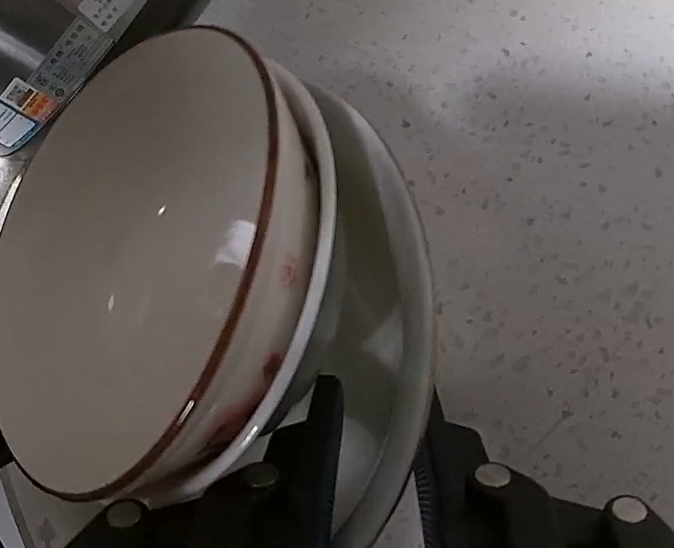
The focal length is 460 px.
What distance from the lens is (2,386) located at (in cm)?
11.2

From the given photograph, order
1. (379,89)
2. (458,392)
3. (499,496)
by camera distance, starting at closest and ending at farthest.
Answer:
(499,496), (458,392), (379,89)

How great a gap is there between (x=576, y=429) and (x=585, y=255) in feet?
0.15

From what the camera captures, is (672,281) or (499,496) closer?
(499,496)

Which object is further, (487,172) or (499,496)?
(487,172)

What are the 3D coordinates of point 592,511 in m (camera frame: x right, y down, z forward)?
(0.046, 0.044, 0.066)

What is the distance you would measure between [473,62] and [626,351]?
0.350 ft

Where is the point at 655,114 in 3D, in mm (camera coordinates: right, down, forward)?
(97, -50, 108)

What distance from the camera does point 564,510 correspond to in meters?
0.07

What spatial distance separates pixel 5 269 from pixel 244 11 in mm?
171

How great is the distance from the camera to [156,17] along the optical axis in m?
0.21

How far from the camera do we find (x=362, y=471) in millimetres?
96

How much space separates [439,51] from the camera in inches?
5.82

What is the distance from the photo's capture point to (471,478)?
7.4cm

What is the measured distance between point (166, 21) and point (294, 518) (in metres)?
0.26

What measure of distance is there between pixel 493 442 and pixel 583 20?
144 mm

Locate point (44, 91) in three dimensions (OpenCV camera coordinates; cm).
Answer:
(-15.9, -9.6, 19.1)

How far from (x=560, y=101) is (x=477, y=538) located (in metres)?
0.12

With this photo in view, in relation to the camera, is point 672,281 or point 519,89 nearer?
point 672,281

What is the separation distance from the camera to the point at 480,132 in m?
0.13

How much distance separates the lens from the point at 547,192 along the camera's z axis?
0.12 metres

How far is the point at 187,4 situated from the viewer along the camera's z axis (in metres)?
0.23

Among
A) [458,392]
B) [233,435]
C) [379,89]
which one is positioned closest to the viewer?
[233,435]
